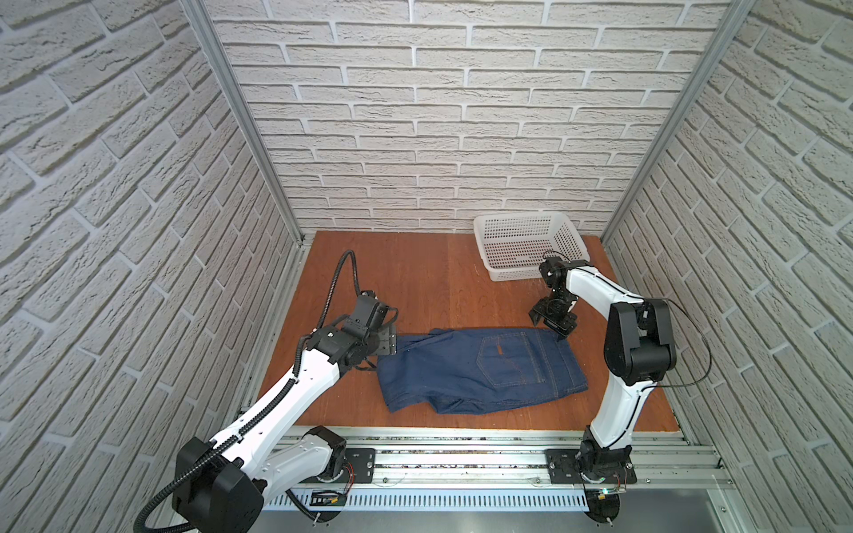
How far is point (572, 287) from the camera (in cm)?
71.7
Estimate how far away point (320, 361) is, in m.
0.516
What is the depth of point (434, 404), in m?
0.818
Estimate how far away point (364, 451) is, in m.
0.770
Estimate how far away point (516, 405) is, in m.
0.833
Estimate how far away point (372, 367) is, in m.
0.689
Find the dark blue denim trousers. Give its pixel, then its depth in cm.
(444, 371), 87.9 cm
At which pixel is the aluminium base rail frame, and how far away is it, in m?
(419, 468), 0.766 m
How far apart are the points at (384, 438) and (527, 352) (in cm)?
44.2
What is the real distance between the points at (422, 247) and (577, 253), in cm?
55.1
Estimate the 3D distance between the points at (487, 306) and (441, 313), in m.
0.155
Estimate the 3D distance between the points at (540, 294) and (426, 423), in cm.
55.5
